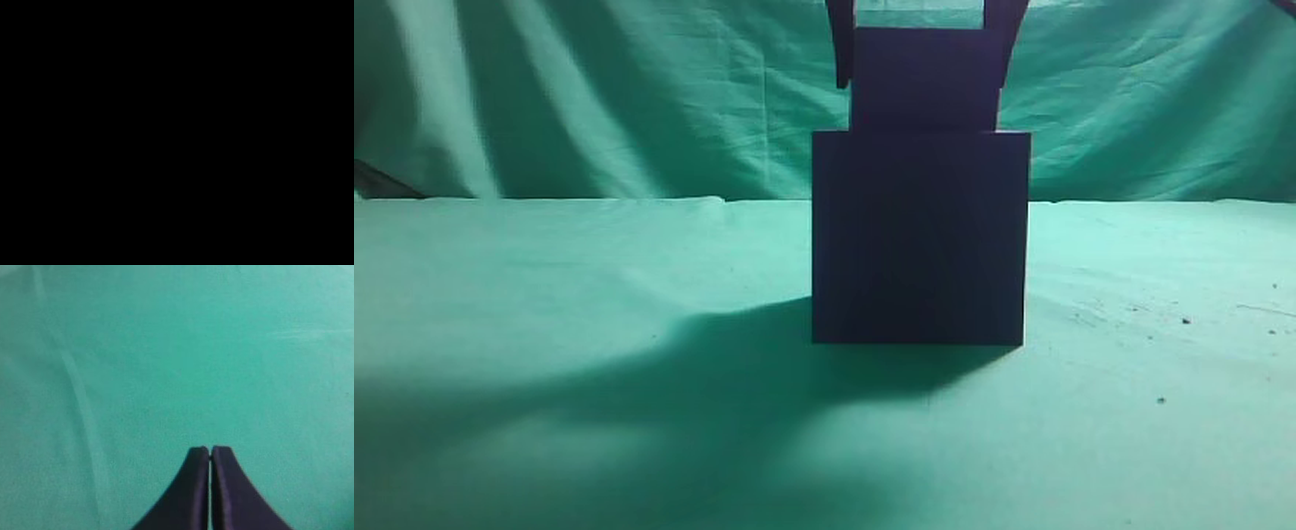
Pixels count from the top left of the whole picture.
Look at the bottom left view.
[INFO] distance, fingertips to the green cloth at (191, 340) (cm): 27.6
